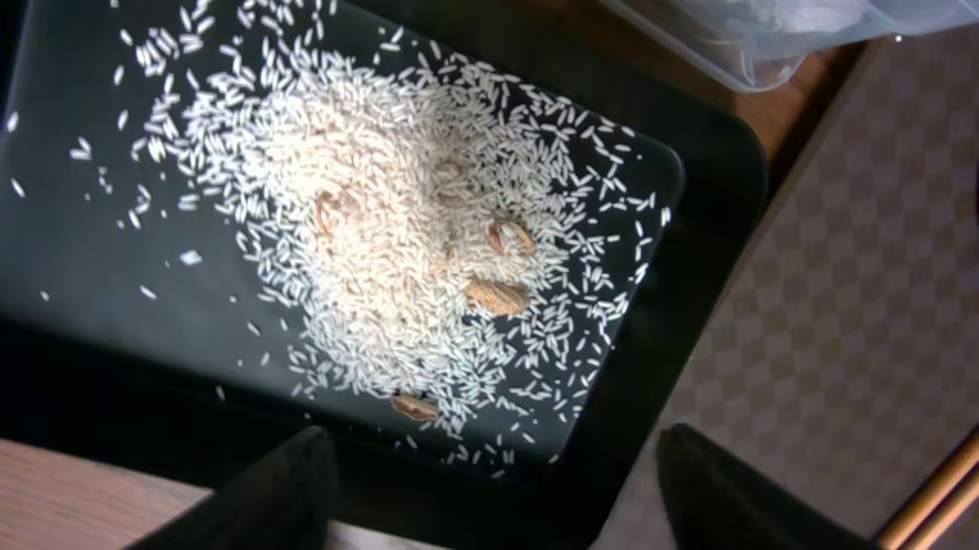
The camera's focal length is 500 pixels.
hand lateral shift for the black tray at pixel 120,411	left: 13.9 centimeters
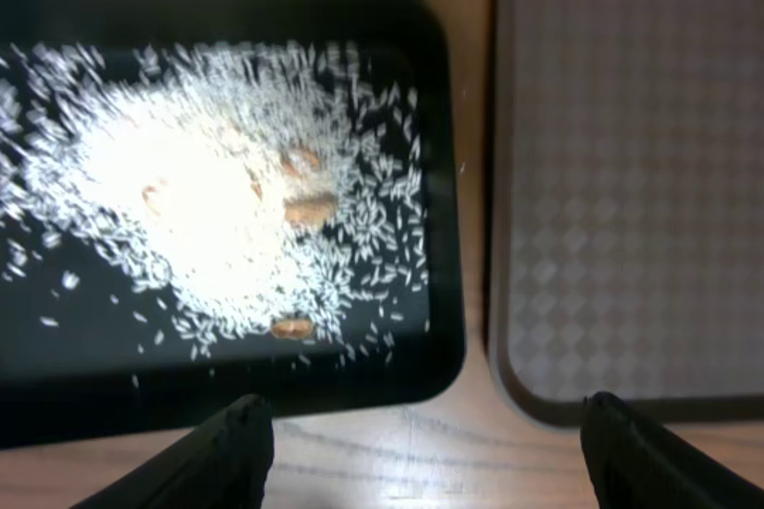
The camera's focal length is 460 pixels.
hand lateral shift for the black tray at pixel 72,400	left: 16.9 centimeters
